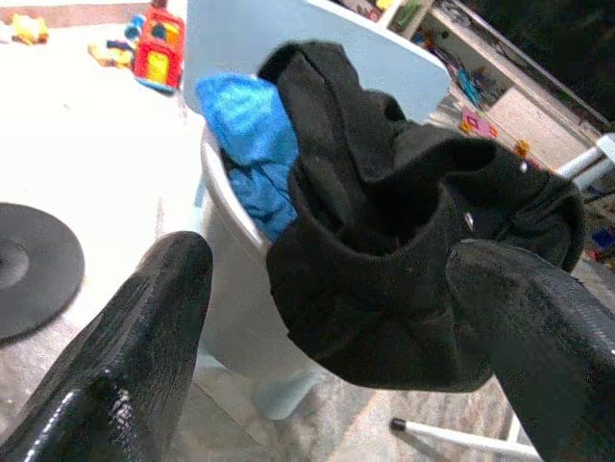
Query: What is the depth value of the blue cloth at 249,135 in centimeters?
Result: 32.6 cm
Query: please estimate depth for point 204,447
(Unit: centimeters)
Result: 72.7 cm
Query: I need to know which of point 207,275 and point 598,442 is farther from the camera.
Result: Point 207,275
